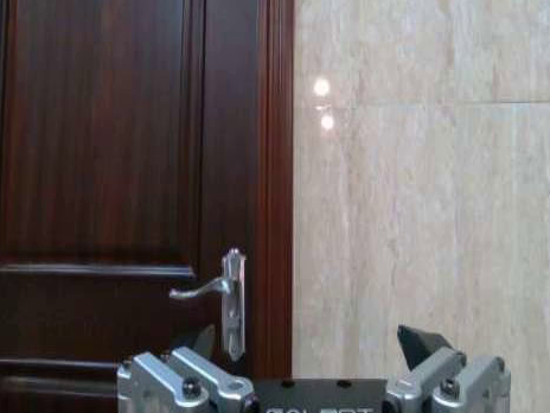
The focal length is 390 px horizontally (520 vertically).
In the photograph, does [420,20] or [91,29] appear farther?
[91,29]

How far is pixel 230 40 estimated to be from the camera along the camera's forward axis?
29.08 inches

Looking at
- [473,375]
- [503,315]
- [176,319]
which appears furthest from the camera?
[176,319]

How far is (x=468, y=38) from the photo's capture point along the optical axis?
58.0 centimetres

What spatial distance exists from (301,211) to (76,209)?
1.515 ft

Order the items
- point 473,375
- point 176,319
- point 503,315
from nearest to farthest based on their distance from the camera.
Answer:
point 473,375 < point 503,315 < point 176,319

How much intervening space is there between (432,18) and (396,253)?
280 mm

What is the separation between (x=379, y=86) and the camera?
59.8cm

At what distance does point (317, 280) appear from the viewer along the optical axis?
0.595 m

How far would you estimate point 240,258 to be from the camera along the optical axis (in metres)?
0.698

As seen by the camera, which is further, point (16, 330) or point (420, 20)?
point (16, 330)

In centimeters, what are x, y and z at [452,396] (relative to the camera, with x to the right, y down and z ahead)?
(6.3, 5.1, 13.4)

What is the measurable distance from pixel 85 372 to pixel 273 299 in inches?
16.41

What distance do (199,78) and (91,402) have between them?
50.5 centimetres

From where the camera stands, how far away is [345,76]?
60.8 cm

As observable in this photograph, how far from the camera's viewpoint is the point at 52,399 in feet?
2.459

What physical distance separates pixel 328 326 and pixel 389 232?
0.468ft

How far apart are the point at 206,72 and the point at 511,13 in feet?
1.702

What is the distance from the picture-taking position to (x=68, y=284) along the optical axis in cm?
75.4

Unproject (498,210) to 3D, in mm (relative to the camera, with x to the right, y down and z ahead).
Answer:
(331, 5, 557)

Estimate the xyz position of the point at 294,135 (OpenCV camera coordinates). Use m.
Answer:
(0.032, -0.084, 0.615)

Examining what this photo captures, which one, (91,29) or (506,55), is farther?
(91,29)

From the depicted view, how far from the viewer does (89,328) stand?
74.2 centimetres
